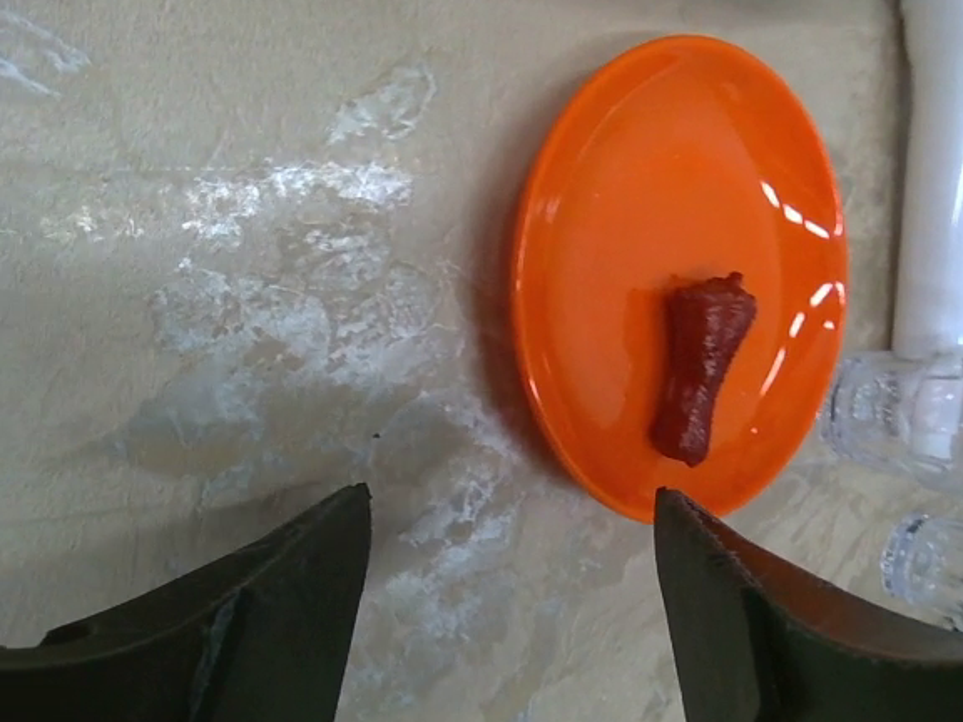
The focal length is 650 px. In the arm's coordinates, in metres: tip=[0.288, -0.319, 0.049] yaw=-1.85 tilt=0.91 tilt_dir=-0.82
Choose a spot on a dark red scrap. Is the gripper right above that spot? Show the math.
Dark red scrap: pixel (703, 368)
Where the gripper would land: (437, 473)
Gap right in the image ≈ 0.081 m
Gap up in the image ≈ 0.027 m
Image right, in the arm's axes = (cos(yaw), sin(yaw)) = (cos(-1.85), sin(-1.85)) = (-0.276, -0.961)
Image up, in the arm's axes = (-sin(yaw), cos(yaw)) = (0.961, -0.276)
Move = gap right × image right + gap up × image up = 0.081 × (-0.276, -0.961) + 0.027 × (0.961, -0.276) = (0.004, -0.085) m
New position = tip + move = (0.288, -0.319) + (0.004, -0.085) = (0.292, -0.404) m
Distance to move = √(0.004² + (-0.085)²) = 0.085 m
Lined up (within 0.02 m)? 0.085 ≥ 0.02, so no
